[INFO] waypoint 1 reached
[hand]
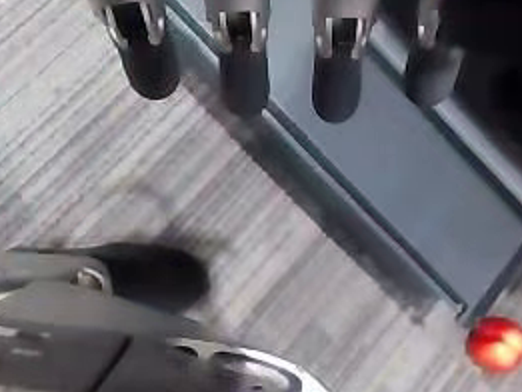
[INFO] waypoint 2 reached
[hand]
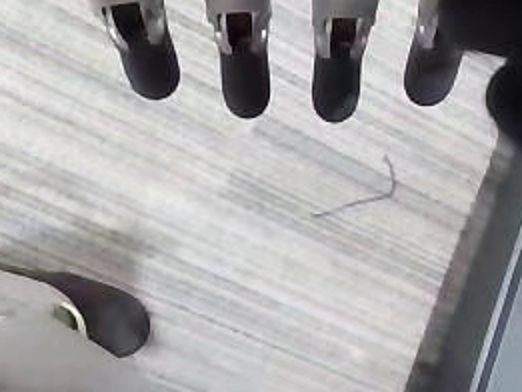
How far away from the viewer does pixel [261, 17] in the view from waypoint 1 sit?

6.3 inches

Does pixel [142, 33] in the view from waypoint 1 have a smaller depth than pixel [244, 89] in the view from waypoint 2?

yes

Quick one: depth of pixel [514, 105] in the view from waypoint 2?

2.7 inches

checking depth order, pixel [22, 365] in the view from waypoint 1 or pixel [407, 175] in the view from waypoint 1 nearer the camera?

pixel [22, 365] in the view from waypoint 1

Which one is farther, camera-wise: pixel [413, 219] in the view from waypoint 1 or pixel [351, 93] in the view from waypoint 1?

pixel [413, 219] in the view from waypoint 1

